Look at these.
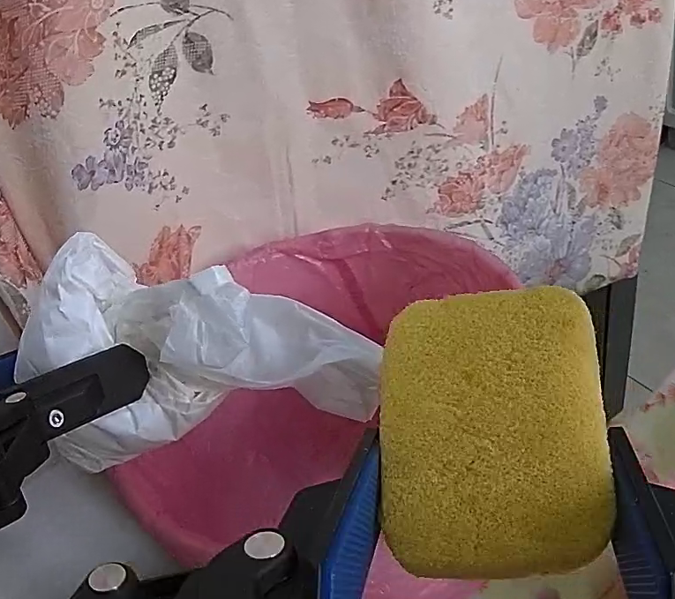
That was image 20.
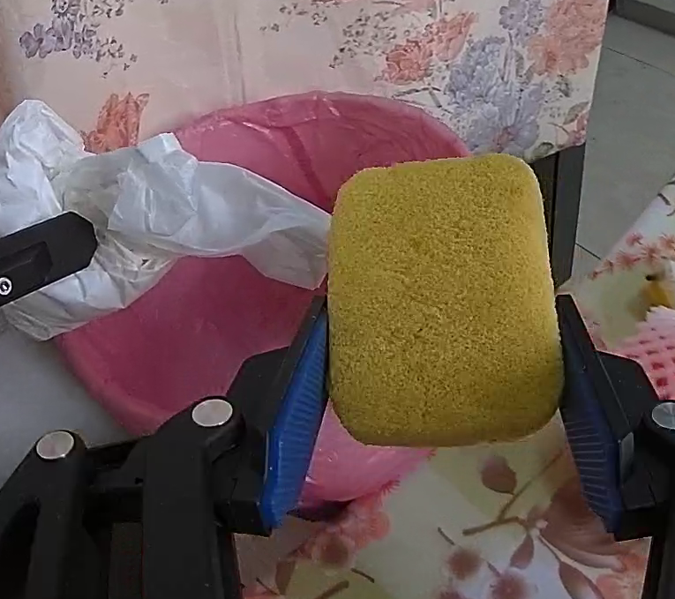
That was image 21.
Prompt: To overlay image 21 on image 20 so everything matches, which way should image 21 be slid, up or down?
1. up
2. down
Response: 2

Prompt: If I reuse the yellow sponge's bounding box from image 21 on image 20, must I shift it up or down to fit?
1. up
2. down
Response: 2

